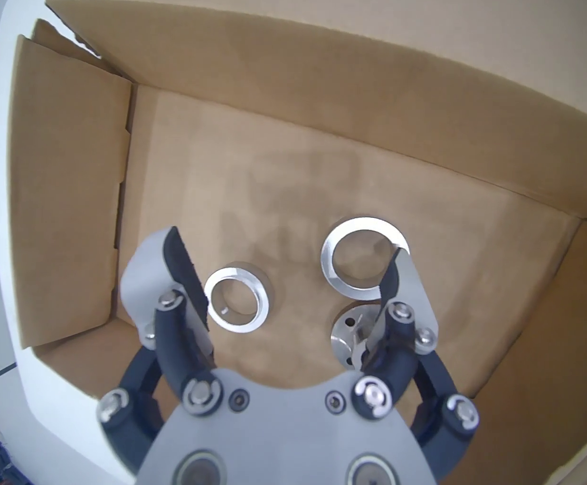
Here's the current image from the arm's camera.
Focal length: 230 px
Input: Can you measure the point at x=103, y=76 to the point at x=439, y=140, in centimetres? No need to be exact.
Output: 20 cm
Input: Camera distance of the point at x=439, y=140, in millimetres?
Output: 104 mm
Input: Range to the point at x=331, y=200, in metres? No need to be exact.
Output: 0.14 m
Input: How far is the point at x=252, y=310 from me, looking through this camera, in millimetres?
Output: 171 mm
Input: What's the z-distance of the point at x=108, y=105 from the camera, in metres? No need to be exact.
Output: 0.14 m
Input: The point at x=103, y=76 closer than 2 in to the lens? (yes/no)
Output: no
